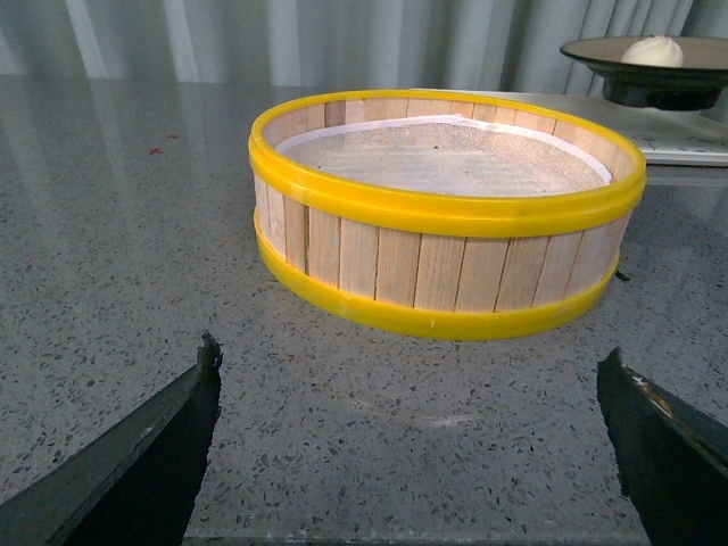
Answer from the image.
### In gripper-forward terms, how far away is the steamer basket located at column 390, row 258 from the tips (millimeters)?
about 90 millimeters

